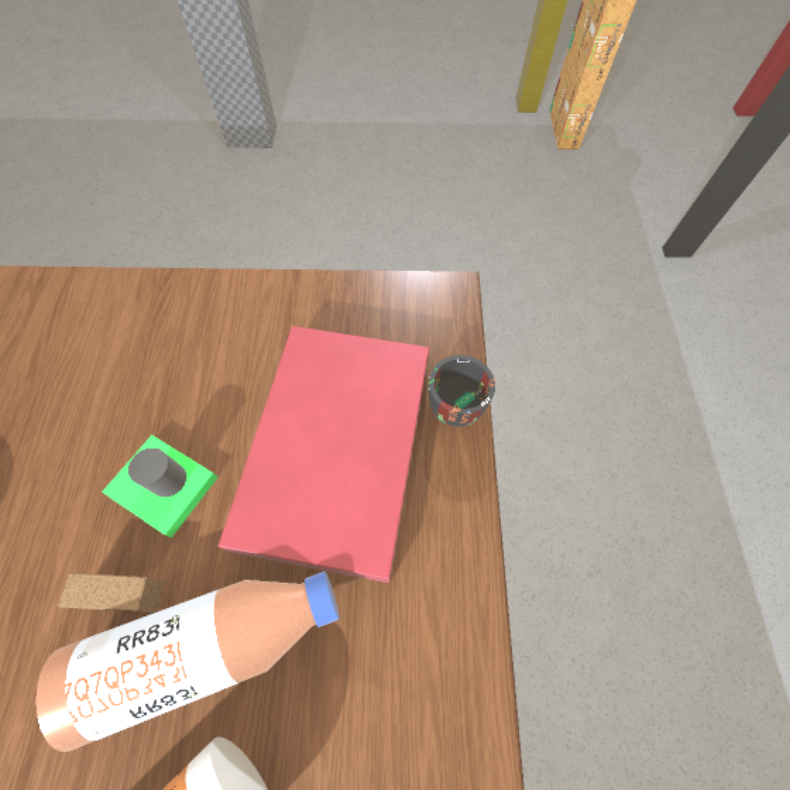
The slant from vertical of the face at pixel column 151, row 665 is 83°.
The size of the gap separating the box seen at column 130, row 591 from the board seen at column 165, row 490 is 3 centimeters.
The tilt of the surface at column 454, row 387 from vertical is 90°.
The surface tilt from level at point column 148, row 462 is 0°.
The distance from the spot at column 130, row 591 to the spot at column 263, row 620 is 9 centimeters.
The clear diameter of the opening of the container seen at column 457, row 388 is 4 centimeters.
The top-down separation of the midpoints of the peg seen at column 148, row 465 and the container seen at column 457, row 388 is 23 centimeters.
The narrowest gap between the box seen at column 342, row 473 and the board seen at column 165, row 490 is 3 centimeters.
